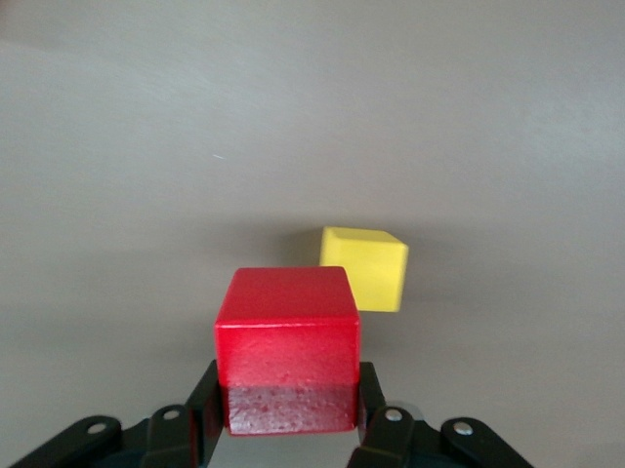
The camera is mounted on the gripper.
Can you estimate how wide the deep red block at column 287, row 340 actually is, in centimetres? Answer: 5.0 cm
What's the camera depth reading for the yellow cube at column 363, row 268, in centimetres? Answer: 25.5 cm
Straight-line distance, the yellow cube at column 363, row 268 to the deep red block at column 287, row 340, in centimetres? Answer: 13.3 cm
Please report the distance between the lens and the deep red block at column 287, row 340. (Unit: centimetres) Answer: 13.0 cm
